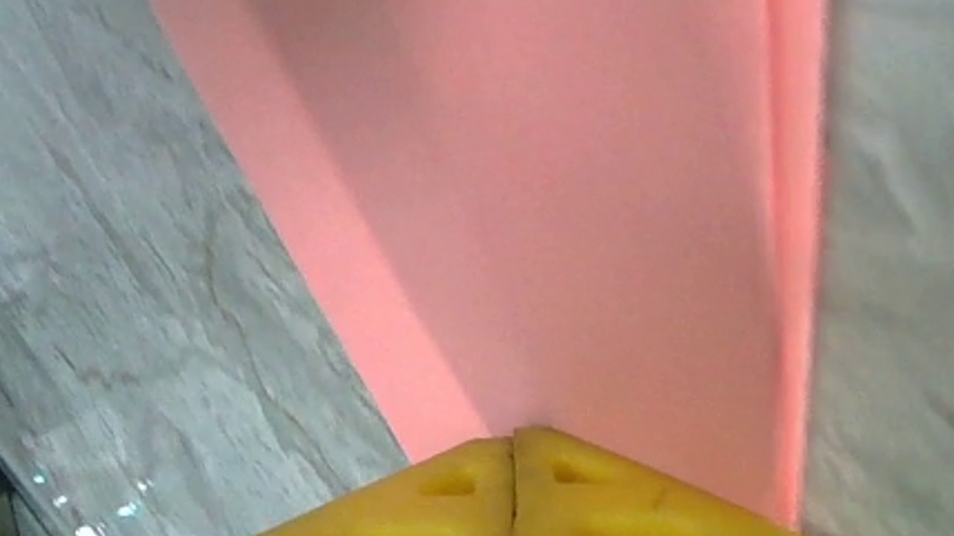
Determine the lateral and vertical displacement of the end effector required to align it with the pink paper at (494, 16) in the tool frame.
0.2 centimetres left, 4.9 centimetres up

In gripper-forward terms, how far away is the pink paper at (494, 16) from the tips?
0.9 centimetres

